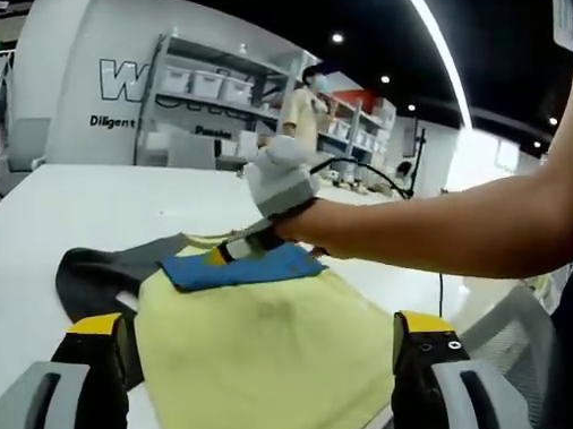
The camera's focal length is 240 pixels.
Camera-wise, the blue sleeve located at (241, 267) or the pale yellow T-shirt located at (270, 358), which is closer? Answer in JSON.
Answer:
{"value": "pale yellow T-shirt"}
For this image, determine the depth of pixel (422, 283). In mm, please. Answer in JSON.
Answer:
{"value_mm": 492}
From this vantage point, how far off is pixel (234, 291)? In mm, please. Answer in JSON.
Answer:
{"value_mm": 329}
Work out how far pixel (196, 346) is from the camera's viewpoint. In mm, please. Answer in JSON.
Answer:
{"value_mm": 214}
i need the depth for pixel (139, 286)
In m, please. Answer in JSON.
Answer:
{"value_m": 0.265}
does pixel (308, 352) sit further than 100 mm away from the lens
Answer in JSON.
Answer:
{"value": true}
